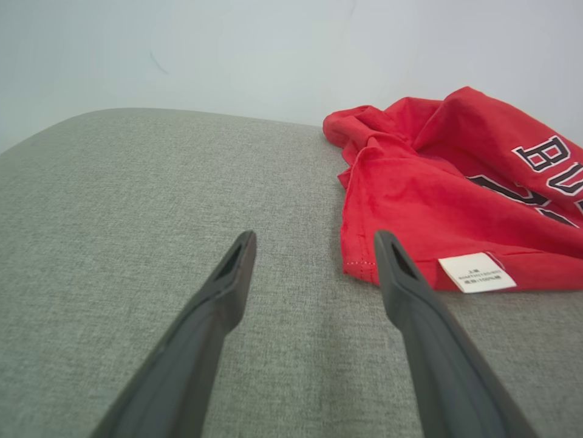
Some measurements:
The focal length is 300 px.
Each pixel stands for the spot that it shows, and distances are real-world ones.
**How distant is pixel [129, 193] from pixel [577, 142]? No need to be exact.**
approx. 721 millimeters

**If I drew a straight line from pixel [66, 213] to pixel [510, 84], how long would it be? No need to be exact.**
approx. 619 millimeters

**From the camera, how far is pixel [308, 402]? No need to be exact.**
approx. 119 millimeters

